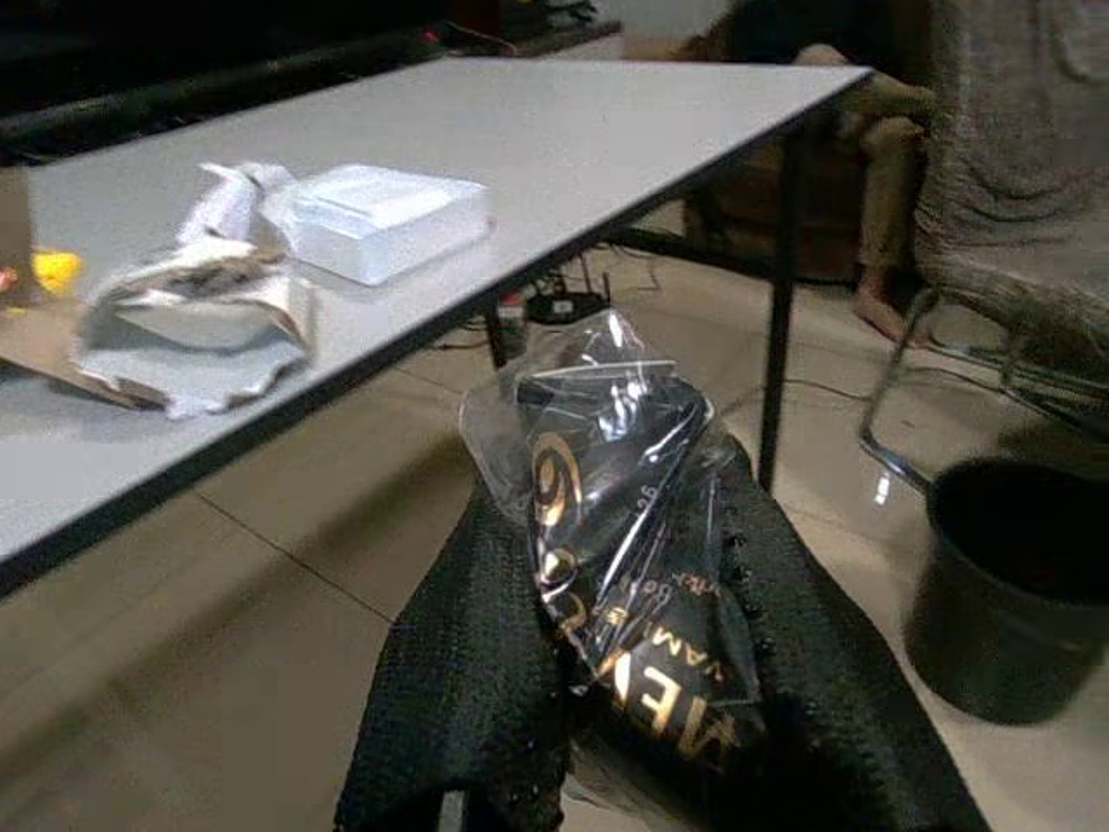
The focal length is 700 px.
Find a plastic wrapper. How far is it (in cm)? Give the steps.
Position in the image: (598, 449)
Endpoints: (542, 598), (720, 525)
Size in pixels = √((720 - 542)² + (598 - 525)²) = 192 px
Actual size ≈ 2.0 cm
Depth = focal length · actual size / size in pixels = 700 · 2.0 / 192 = 7.3 cm
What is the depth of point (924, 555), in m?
1.06
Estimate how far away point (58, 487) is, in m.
0.28
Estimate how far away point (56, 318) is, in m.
0.32
